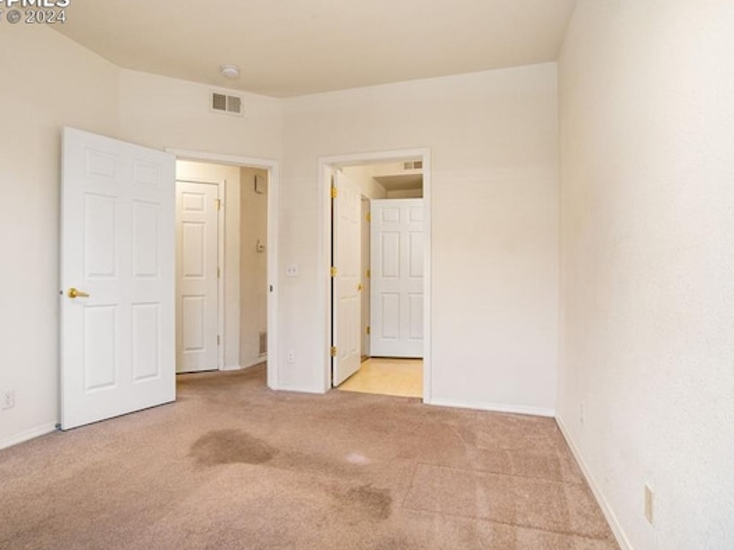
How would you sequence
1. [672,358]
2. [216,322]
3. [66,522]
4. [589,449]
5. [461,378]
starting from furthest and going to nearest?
[216,322] > [461,378] > [589,449] > [66,522] > [672,358]

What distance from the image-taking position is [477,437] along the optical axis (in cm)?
278

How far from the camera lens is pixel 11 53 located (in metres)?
2.42

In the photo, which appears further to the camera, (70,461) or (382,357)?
(382,357)

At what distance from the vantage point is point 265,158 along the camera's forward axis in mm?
3783

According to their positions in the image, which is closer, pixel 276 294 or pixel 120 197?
pixel 120 197

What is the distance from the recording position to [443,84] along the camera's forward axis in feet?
11.4

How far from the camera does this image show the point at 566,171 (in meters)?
2.97

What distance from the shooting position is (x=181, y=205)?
4335 millimetres

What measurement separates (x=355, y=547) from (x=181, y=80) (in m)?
3.58

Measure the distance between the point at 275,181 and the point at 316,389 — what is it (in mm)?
1932

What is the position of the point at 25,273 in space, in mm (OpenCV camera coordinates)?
(-2177, -8, 2541)

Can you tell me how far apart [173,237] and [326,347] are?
1.62 m

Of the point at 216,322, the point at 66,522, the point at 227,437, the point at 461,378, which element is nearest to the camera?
the point at 66,522

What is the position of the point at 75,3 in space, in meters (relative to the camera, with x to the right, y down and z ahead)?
(-1.75, -1.63, 2.40)

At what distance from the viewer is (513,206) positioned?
11.0 ft

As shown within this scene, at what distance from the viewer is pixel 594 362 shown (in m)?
2.17

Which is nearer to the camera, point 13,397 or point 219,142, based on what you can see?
point 13,397

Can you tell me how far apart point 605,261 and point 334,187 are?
2509 mm

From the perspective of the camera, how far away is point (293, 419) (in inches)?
120

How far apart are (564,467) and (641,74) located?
1953 mm

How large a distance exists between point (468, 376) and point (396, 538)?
1.88m

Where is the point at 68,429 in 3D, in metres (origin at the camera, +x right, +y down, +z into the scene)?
(-2.00, 1.04, 2.70)
